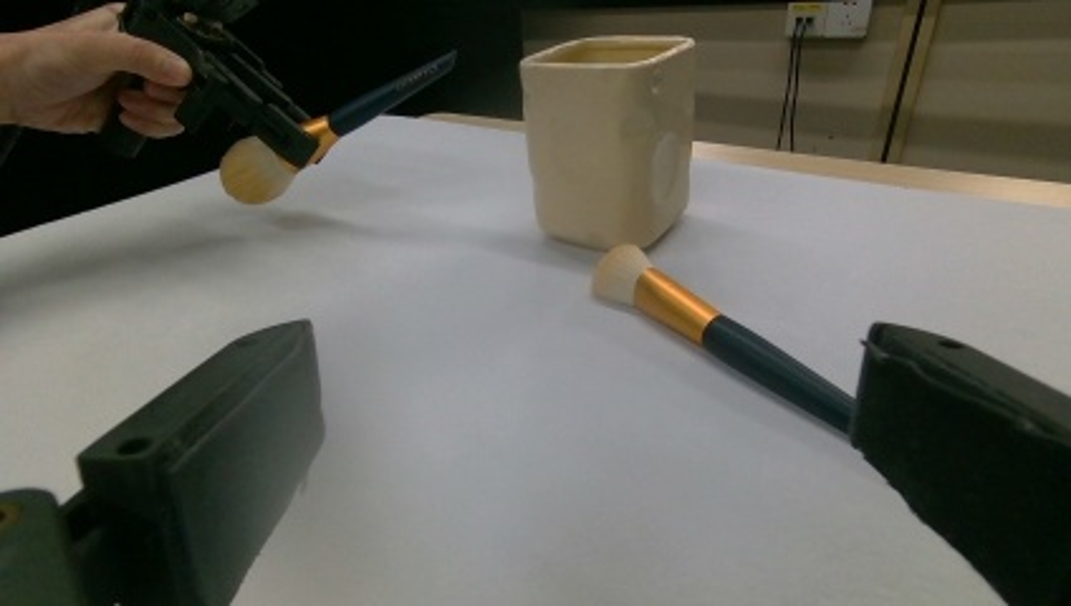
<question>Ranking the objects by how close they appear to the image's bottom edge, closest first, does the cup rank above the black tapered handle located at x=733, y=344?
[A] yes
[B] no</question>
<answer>B</answer>
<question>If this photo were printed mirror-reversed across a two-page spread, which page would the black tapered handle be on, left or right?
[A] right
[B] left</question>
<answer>B</answer>
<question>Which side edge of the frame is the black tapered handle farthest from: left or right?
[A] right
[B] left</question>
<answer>B</answer>
